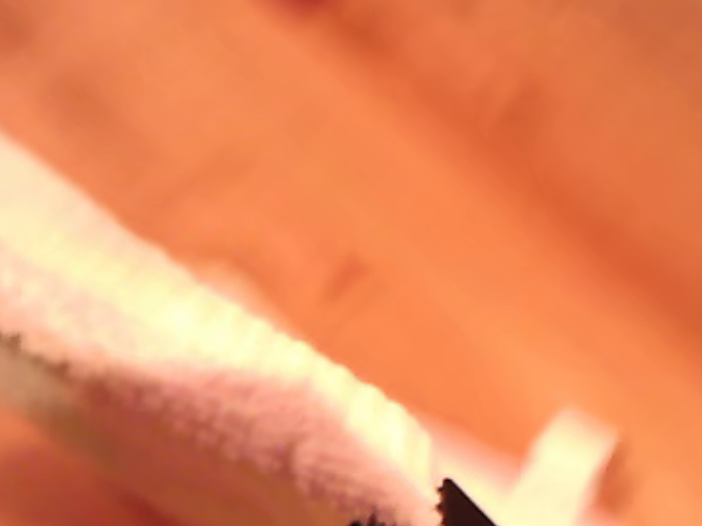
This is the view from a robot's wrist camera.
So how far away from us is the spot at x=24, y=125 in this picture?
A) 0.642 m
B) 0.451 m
B
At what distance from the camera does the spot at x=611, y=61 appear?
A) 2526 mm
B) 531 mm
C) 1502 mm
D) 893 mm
B
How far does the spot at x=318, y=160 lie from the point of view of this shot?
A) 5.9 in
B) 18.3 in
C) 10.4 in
B
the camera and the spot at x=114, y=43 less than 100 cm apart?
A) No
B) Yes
B
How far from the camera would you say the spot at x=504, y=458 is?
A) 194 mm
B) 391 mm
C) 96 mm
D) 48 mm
B
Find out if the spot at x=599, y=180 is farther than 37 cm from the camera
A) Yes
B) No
A
